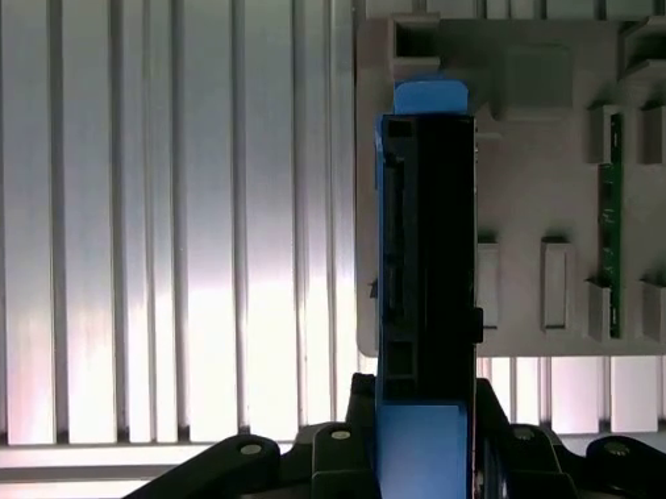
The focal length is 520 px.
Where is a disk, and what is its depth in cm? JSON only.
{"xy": [425, 252], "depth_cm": 12.4}
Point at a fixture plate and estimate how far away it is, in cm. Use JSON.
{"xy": [537, 80], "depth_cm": 19.5}
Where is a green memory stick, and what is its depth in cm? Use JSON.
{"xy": [611, 223], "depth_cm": 31.8}
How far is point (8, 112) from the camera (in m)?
0.338
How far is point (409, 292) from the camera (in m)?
0.124
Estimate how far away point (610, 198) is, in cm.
32.0
